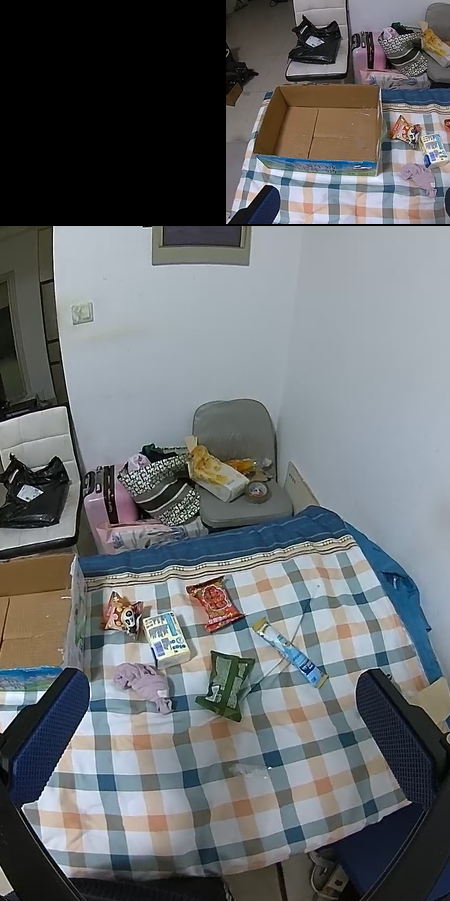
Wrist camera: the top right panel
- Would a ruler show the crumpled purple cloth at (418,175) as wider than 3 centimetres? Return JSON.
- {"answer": true}
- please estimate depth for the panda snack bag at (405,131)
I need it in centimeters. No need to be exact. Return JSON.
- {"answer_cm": 56}
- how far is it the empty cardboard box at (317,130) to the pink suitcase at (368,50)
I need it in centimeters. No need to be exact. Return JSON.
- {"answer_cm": 81}
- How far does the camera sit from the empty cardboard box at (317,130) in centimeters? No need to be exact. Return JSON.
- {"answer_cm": 61}
